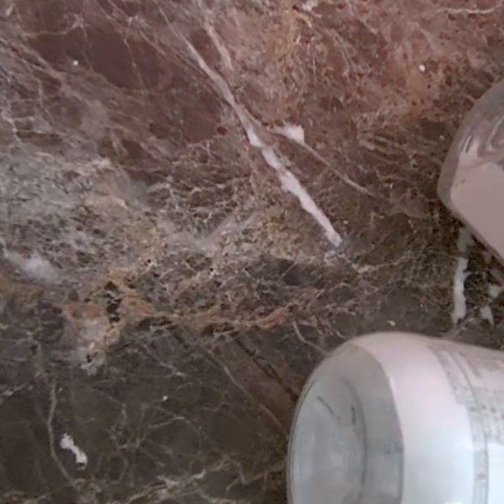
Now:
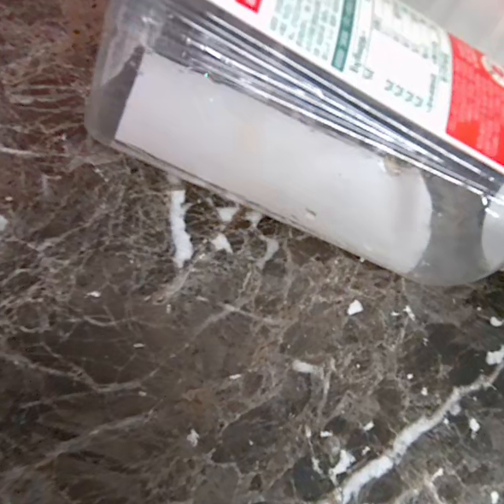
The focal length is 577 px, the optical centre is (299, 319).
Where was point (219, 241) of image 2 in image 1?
[486, 311]
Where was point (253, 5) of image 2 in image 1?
out of view
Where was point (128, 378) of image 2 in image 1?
hidden
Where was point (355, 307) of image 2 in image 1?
out of view
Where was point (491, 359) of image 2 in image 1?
out of view
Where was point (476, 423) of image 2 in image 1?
out of view
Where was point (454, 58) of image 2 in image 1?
out of view
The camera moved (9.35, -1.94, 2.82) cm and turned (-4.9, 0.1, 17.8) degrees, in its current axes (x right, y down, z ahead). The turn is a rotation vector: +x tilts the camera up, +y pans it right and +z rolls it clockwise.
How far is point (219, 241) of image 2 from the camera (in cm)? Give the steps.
Match in image 1: (486, 311)
Lens distortion: small, but non-square pixels can throw off triangulation
Depth by eye ≈ 19.8 cm
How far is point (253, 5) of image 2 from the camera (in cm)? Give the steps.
Match in image 1: out of view, so can't triangulate
Depth by eye ≈ 13.9 cm
